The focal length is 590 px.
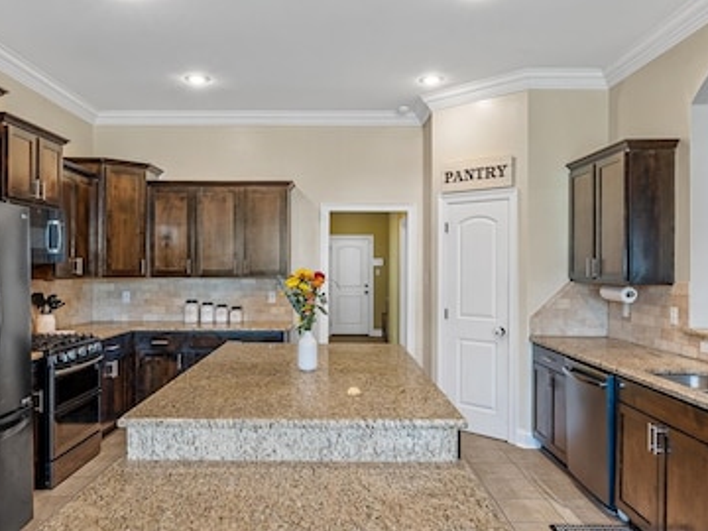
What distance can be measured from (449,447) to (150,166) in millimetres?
4498

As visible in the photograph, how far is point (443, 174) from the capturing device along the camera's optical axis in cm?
529

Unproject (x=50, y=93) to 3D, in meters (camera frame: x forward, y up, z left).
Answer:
(4.90, 1.45, 2.57)

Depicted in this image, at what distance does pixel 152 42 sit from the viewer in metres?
3.99

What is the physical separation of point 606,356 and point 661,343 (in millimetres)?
527

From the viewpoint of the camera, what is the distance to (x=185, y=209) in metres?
5.58

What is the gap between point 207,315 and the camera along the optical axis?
18.7 feet

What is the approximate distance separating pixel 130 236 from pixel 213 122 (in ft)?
4.75

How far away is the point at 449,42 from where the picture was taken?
159 inches

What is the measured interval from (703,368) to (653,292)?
829 mm

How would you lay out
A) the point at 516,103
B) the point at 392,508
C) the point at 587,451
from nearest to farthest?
the point at 392,508
the point at 587,451
the point at 516,103

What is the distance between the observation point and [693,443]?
2695 mm

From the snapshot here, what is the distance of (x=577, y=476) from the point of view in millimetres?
3921

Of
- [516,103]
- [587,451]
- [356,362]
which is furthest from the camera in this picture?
[516,103]

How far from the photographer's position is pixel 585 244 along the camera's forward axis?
4.39m

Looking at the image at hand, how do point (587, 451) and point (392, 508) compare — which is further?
point (587, 451)

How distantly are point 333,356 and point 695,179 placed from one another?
243 centimetres

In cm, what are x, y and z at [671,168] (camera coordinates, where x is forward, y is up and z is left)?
(379, 61, -199)

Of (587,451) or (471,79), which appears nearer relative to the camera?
(587,451)

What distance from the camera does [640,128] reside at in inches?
168

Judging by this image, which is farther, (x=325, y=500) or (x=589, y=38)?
(x=589, y=38)

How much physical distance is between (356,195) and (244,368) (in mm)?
3324

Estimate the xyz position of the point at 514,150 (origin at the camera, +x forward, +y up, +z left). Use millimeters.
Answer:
(4801, 926, -1284)
